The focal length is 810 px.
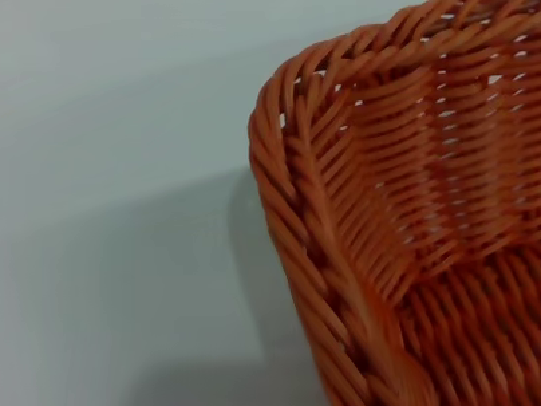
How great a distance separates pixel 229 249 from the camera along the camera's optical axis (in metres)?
0.303

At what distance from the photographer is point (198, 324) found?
0.291 meters

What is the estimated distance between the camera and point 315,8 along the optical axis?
1.169 ft

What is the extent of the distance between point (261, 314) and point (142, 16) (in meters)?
0.146

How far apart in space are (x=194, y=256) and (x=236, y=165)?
1.63 inches

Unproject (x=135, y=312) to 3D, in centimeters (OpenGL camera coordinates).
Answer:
(-4.9, -4.0, -29.2)

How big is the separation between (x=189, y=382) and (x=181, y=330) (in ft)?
0.061

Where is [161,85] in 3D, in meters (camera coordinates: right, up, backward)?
(-0.045, 0.049, -0.335)

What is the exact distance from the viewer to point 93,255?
0.297 meters

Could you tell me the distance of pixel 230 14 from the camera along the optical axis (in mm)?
356

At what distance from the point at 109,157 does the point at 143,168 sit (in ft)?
0.049

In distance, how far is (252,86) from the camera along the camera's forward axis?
1.096 ft

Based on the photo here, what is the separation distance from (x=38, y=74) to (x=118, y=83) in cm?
3.5

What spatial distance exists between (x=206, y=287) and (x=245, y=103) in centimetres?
7.9

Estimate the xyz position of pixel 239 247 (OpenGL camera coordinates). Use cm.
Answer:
(-1.2, -1.7, -30.4)

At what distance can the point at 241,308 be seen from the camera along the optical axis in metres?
0.295

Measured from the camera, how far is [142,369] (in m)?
0.284

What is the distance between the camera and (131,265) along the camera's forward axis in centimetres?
29.6
